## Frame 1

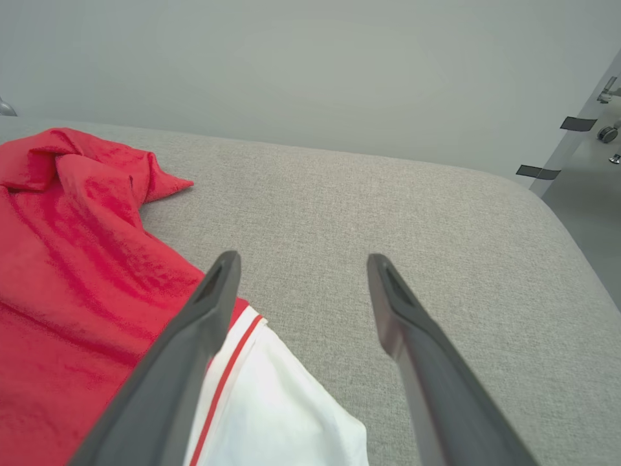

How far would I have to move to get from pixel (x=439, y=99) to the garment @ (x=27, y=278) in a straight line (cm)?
56.8 centimetres
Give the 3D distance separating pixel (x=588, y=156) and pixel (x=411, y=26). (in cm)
132.9 centimetres
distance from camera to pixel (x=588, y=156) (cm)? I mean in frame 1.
133.2 centimetres
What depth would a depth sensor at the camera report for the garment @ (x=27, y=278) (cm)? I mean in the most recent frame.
20.4 centimetres
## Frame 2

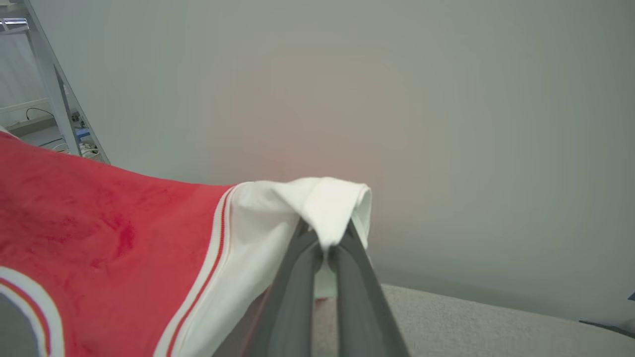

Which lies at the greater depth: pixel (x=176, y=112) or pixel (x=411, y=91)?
pixel (x=176, y=112)
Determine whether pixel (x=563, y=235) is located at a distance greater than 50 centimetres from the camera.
no
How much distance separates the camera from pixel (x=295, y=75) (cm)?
33.5 centimetres
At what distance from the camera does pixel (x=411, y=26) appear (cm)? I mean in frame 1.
45.4 centimetres
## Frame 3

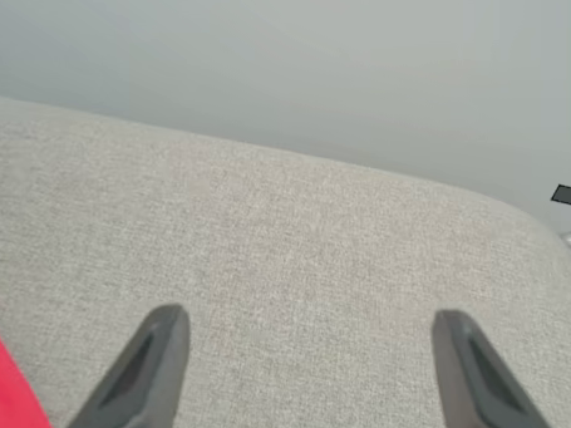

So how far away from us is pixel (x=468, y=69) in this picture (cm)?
56.1 centimetres
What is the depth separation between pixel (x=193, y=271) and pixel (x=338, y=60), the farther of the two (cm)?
25.1 centimetres
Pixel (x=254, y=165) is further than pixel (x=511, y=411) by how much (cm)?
36.2 centimetres
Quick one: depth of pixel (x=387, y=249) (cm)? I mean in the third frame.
38.4 centimetres
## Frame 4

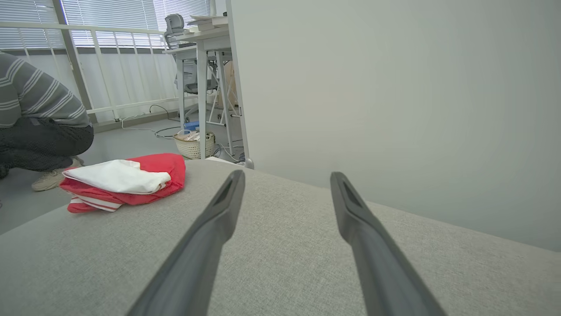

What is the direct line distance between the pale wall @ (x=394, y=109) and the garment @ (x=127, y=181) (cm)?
56.8 centimetres
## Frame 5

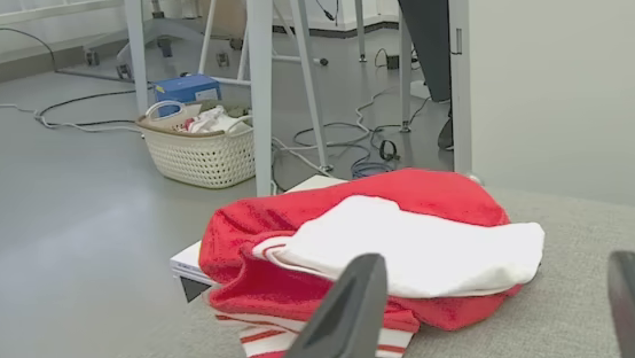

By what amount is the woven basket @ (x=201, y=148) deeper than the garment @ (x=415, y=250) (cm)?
119.6 centimetres
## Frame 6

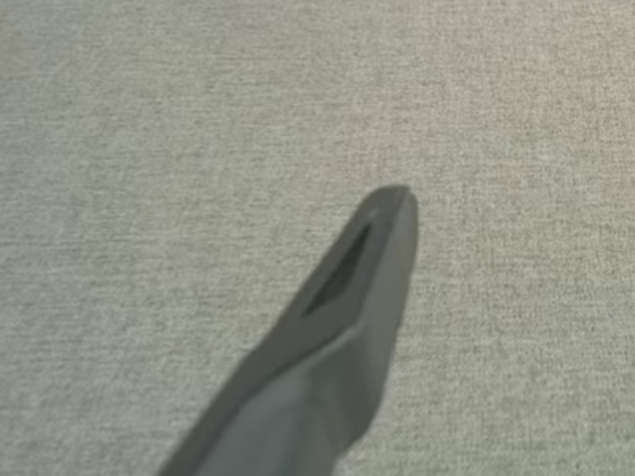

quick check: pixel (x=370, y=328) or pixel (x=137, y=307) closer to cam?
pixel (x=370, y=328)
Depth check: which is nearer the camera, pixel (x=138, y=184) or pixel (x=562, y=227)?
pixel (x=562, y=227)
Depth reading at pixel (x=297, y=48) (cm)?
28.5 centimetres
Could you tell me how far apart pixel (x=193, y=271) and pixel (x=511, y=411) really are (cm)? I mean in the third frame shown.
26.3 centimetres
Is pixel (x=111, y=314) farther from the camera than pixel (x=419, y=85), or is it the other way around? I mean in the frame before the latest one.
pixel (x=419, y=85)
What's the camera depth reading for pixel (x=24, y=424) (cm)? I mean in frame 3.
21.9 centimetres
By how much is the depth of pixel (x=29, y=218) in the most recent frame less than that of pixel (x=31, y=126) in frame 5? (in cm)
212.6 centimetres
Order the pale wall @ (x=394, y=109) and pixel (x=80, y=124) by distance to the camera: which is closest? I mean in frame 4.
the pale wall @ (x=394, y=109)
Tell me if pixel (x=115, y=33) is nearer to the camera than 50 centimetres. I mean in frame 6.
yes
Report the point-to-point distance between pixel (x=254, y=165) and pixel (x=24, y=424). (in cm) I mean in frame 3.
26.1 centimetres
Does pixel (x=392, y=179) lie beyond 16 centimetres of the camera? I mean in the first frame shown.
yes
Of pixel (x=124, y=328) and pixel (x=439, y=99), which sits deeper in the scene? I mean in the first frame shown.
pixel (x=439, y=99)
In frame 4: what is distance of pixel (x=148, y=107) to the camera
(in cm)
294.1 centimetres
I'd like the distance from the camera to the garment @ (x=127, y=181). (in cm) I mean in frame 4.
37.7 centimetres
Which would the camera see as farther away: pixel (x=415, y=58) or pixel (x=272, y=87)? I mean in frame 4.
pixel (x=272, y=87)
